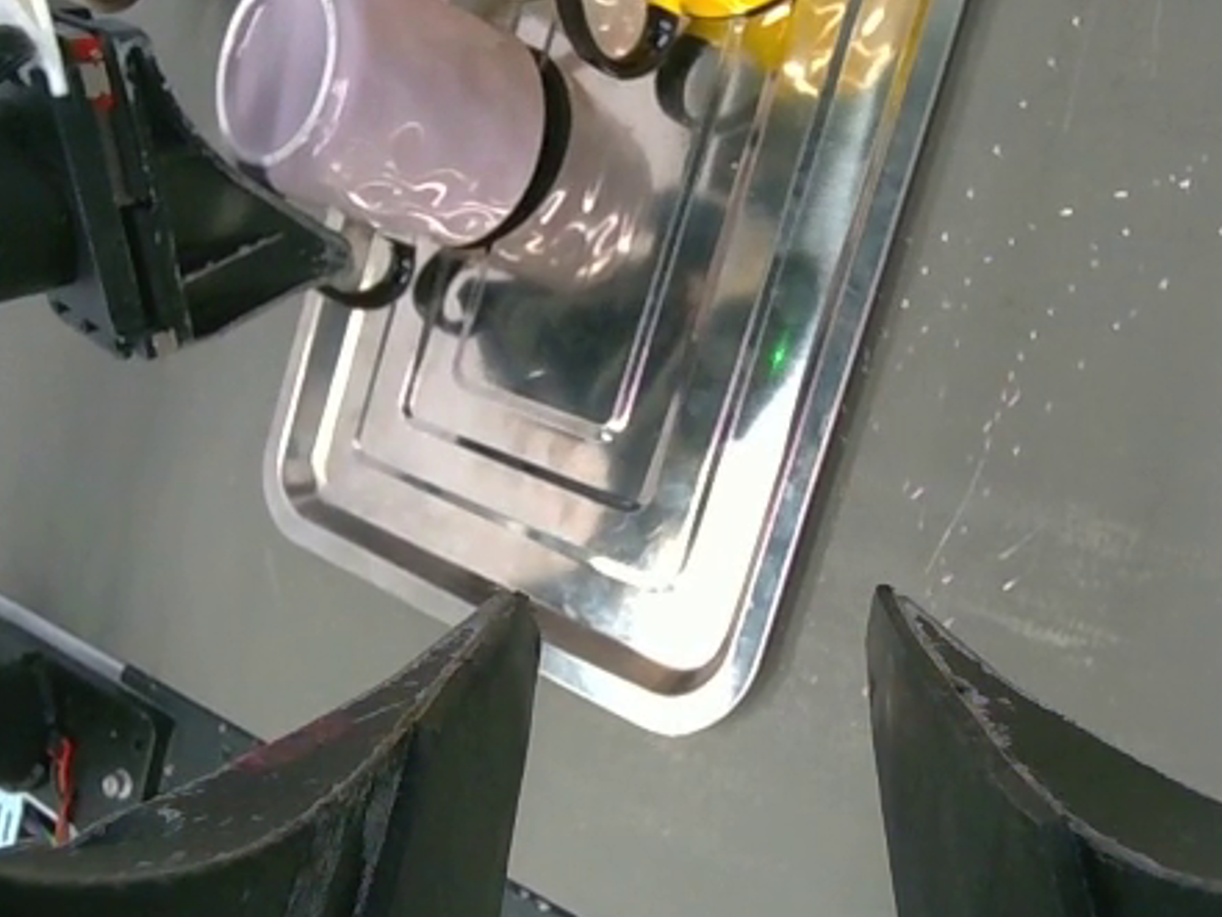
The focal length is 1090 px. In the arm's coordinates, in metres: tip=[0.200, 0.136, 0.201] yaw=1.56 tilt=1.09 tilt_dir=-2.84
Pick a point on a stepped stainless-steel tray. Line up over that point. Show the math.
Stepped stainless-steel tray: pixel (583, 425)
Going straight down, the gripper lands at: (1039, 618)
Offset right in the picture ≈ -0.165 m
Offset up in the picture ≈ 0.070 m
Picture right, in the arm's axes = (cos(yaw), sin(yaw)) = (cos(1.56), sin(1.56)) = (0.011, 1.000)
Picture up, in the arm's axes = (-sin(yaw), cos(yaw)) = (-1.000, 0.011)
Move = offset right · picture right + offset up · picture up = -0.165 · (0.011, 1.000) + 0.070 · (-1.000, 0.011) = (-0.072, -0.164) m
New position = tip + move = (0.200, 0.136) + (-0.072, -0.164) = (0.128, -0.028) m
Distance to move = √((-0.072)² + (-0.164)²) = 0.179 m
Lined up before the move (within 0.02 m)? 0.179 ≥ 0.02, so no
